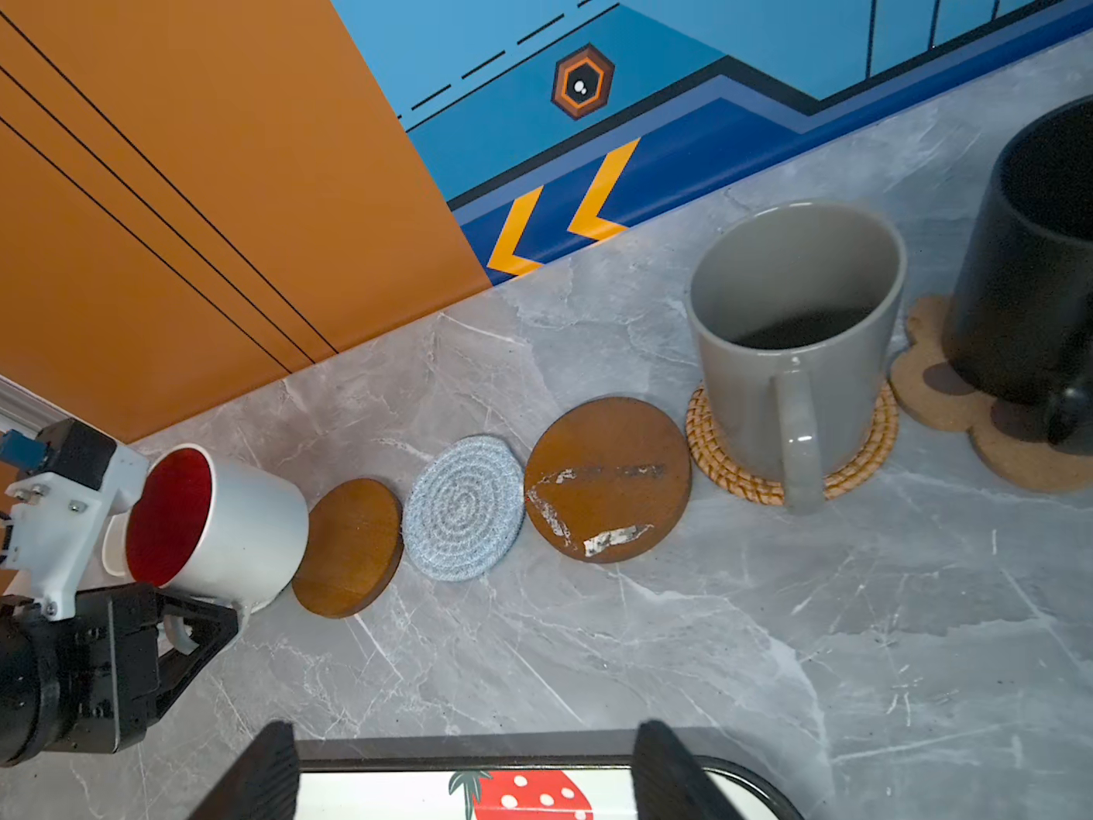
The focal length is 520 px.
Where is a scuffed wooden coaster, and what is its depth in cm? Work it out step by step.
Location: (610, 463)
Edges: (548, 541), (670, 419)
Apparent size = sqrt((670 - 548)^2 + (541 - 419)^2) = 173 px
True size ≈ 10.8 cm
Distance = focal length * true size / apparent size = 520 * 10.8 / 173 = 32.5 cm
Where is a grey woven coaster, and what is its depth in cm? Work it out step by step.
Location: (466, 508)
Edges: (411, 559), (519, 463)
Apparent size = sqrt((519 - 411)^2 + (559 - 463)^2) = 144 px
True size ≈ 10.5 cm
Distance = focal length * true size / apparent size = 520 * 10.5 / 144 = 37.9 cm
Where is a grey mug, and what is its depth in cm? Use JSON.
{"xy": [796, 282], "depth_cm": 25.4}
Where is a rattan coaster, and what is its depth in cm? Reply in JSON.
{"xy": [765, 492], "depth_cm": 29.5}
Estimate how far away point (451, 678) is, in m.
0.34
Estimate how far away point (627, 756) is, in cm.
25.7
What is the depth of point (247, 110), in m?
0.40
